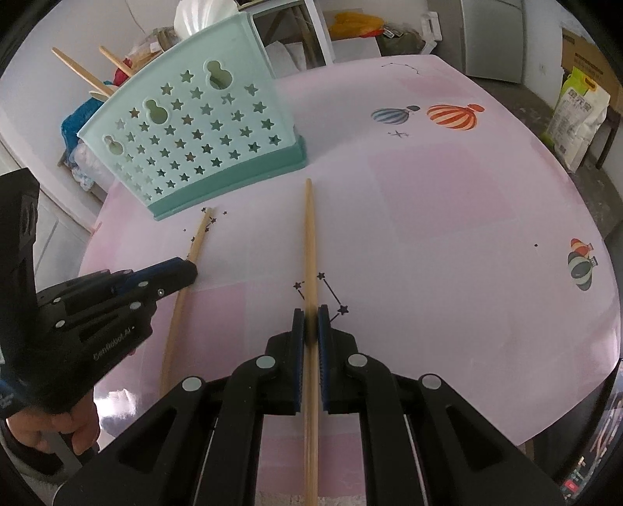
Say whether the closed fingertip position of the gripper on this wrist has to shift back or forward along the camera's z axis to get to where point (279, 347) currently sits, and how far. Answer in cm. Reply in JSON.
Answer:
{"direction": "back", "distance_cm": 4.0}

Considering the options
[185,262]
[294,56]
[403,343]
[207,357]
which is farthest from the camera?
[294,56]

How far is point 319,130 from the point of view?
0.737ft

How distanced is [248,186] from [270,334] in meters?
0.134

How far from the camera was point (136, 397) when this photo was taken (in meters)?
0.130

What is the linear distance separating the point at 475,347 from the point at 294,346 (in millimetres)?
93

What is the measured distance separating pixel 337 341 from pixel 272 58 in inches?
61.86

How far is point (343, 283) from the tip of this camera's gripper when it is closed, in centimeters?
2.9

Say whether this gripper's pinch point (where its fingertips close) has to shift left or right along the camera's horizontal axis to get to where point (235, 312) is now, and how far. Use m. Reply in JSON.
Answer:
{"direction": "left", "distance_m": 0.048}

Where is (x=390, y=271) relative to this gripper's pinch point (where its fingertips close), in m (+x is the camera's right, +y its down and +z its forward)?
(0.045, -0.028, 0.002)

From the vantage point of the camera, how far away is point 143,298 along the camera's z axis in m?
0.107

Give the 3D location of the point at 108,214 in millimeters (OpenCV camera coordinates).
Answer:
(-353, -76, 307)

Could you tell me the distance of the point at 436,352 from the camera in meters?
0.102

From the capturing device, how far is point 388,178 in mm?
166

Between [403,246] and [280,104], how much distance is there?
12.9 centimetres

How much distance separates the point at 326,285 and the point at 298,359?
61 mm

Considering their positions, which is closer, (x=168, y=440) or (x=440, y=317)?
(x=168, y=440)

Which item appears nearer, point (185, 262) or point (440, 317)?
point (440, 317)

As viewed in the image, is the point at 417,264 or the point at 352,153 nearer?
the point at 417,264

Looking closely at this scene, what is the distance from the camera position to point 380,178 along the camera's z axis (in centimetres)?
16.8

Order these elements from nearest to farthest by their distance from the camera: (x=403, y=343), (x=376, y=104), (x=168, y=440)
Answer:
1. (x=168, y=440)
2. (x=403, y=343)
3. (x=376, y=104)

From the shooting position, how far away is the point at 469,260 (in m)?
0.119

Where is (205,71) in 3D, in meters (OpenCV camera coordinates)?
(-0.069, -0.124, 0.112)

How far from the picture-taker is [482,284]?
0.361 ft

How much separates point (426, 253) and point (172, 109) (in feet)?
0.662

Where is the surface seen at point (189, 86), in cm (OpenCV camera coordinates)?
(-8.4, -11.9, 12.0)

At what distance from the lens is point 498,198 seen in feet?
0.431
